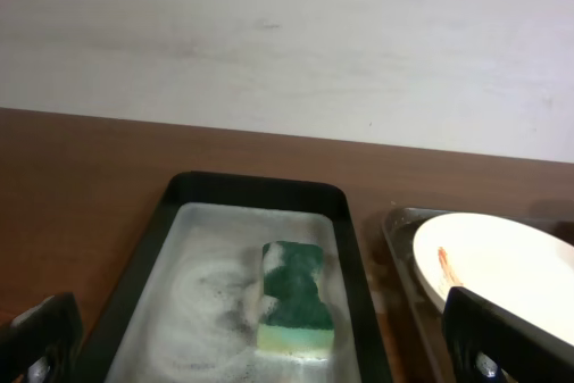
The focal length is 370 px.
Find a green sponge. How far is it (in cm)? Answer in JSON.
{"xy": [294, 333], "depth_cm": 25.5}
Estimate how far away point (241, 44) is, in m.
0.56
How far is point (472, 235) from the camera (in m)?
0.40
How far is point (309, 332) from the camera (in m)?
0.26
